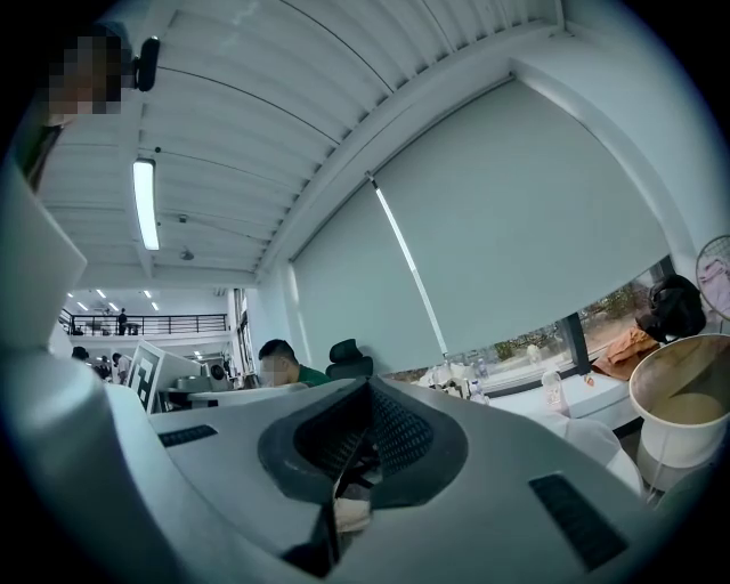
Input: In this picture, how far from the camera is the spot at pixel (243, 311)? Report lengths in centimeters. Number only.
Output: 448.7
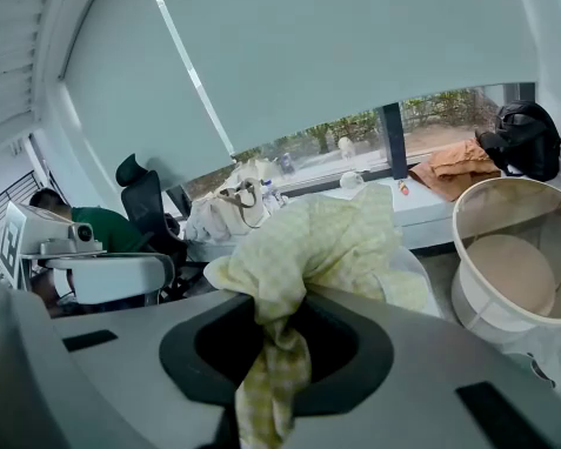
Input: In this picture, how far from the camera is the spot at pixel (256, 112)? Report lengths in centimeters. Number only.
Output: 73.6
